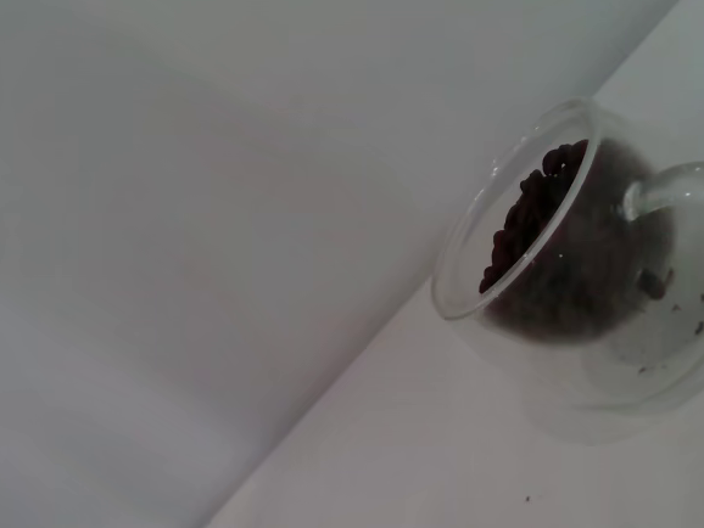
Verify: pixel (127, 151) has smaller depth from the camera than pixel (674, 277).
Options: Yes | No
No
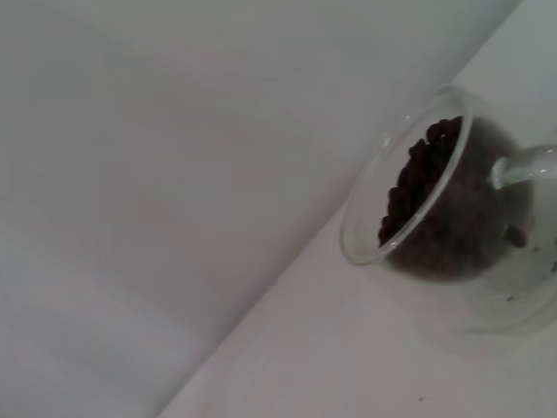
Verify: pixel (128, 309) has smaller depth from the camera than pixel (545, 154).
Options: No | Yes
No
